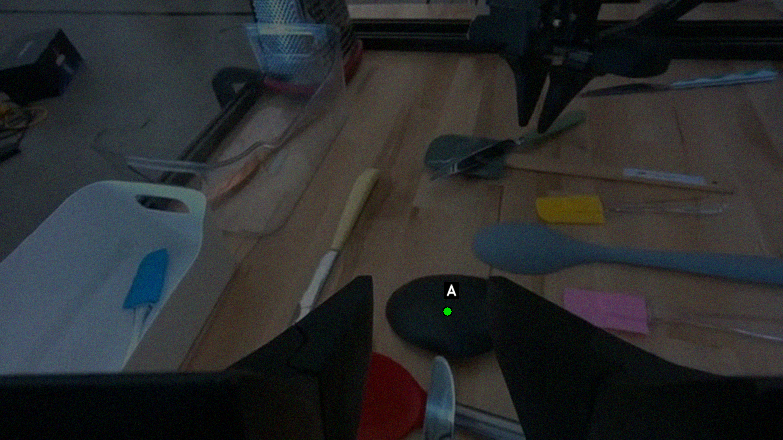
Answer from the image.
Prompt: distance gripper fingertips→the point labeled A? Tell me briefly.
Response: The distance from the fingertips to the point labeled A is 8.0 inches.

